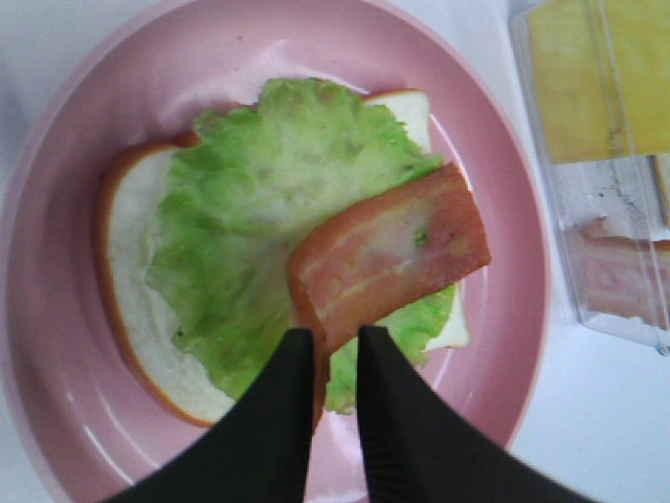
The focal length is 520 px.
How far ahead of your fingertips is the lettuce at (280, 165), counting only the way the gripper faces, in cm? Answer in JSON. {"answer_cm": 6.7}
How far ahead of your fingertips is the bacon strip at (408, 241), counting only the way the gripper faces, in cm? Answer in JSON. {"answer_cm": 7.3}
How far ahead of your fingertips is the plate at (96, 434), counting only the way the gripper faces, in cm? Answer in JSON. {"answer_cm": 2.3}
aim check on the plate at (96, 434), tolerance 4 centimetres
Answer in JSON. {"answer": false}
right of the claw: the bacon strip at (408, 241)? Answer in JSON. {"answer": true}
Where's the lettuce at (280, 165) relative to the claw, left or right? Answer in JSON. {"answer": "left"}
